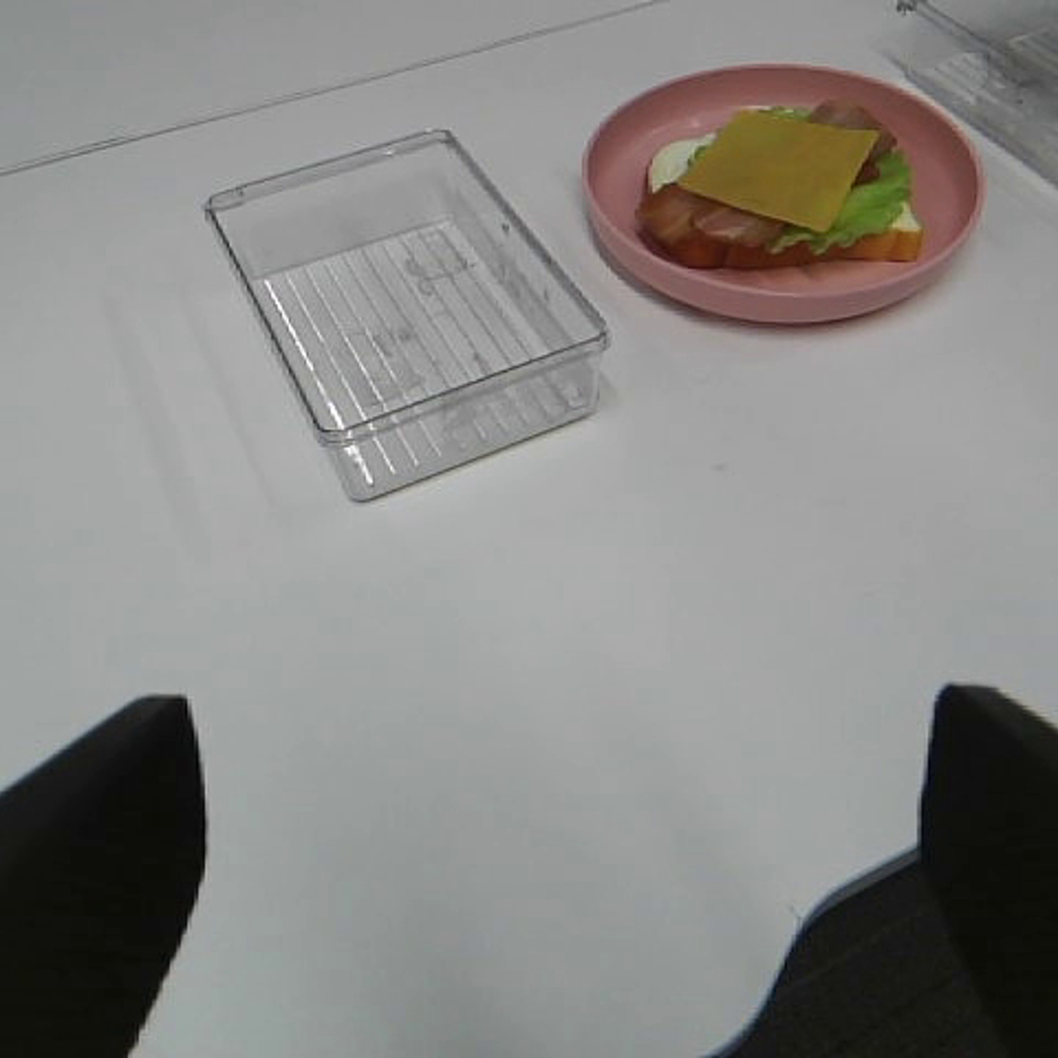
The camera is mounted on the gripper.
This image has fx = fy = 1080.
**Question:** how far is the plate at (x=693, y=104) from the sandwich at (x=792, y=186) in real life
(in millimetres) Answer in a sentence.
**Answer:** The straight-line distance between the sandwich at (x=792, y=186) and the plate at (x=693, y=104) is 121 millimeters.

**Question:** The length of the sandwich at (x=792, y=186) is what? (in millimetres) Answer in a sentence.
**Answer:** The actual length of the sandwich at (x=792, y=186) is close to 136 millimeters.

**Question:** Which is farther away in this picture, the sandwich at (x=792, y=186) or the plate? Answer in a sentence.
**Answer:** In terms of distance to the camera, between the sandwich at (x=792, y=186) and the plate the larger belongs to the plate.

